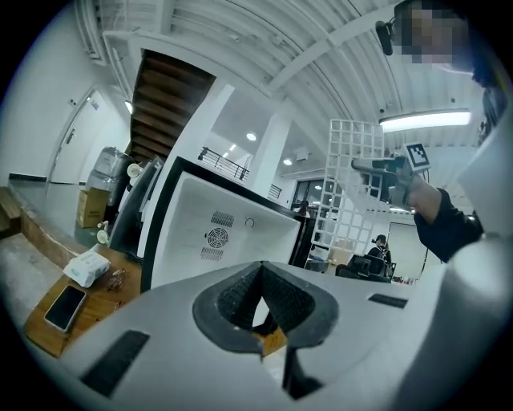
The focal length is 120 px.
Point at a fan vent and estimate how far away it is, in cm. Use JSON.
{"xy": [221, 218], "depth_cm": 47.3}
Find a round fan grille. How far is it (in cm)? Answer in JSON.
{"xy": [218, 238], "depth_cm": 46.4}
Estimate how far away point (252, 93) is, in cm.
131.0
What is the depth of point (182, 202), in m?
0.388
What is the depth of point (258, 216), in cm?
55.9
